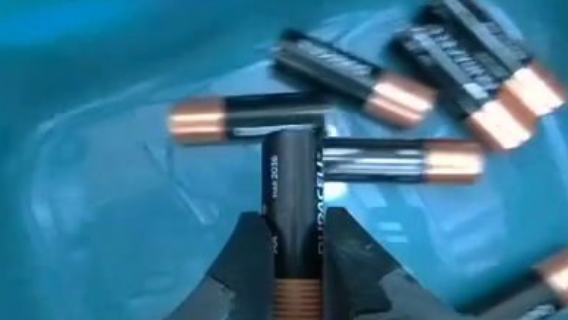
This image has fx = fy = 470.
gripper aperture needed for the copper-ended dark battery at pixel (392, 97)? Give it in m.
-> 0.013 m
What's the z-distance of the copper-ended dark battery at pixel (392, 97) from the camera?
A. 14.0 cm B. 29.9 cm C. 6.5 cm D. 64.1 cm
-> A
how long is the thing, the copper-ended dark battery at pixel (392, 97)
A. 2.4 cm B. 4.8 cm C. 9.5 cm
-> B
